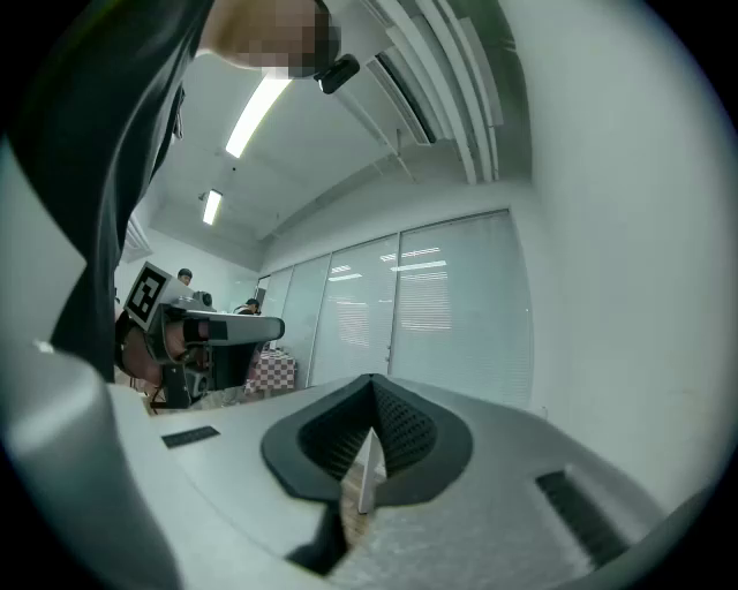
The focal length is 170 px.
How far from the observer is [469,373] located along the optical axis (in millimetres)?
1070

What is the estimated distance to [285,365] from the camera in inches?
81.37

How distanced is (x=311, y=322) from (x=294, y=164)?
2.289 meters

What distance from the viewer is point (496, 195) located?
125.3cm

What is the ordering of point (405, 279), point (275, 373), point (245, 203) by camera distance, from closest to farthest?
point (405, 279)
point (275, 373)
point (245, 203)

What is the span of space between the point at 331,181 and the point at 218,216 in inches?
127.63

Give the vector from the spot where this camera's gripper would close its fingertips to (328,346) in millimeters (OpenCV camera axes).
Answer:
(-480, 590, 1845)

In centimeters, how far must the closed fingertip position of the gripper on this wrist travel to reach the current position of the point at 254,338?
11.6

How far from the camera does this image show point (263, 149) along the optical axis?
1.798m

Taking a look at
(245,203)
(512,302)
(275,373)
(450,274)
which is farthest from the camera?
(245,203)

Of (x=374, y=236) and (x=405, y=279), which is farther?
(x=374, y=236)

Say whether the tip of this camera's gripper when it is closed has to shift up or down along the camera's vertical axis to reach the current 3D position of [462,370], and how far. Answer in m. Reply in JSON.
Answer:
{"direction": "down", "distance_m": 0.520}

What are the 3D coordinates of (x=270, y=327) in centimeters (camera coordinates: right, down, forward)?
(-10.2, 3.8, 16.3)

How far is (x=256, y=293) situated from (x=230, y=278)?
79.1 cm

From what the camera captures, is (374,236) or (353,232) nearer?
(374,236)

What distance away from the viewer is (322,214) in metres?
3.031

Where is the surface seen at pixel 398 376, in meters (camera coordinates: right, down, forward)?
(0.243, 0.721, 1.380)

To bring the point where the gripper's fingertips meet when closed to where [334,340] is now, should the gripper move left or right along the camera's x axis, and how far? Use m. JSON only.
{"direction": "left", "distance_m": 0.388}

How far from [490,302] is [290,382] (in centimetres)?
246.6

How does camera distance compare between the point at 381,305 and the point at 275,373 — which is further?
the point at 275,373

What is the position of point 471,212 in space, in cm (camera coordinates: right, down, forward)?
(91.1, -71.0, 136.2)

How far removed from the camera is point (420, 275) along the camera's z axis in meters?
1.544

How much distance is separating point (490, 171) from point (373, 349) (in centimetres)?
198.7

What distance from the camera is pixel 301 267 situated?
114.48 inches

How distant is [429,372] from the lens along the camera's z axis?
1245mm

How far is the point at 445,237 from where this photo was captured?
149.4cm

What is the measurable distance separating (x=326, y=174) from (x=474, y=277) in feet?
7.909
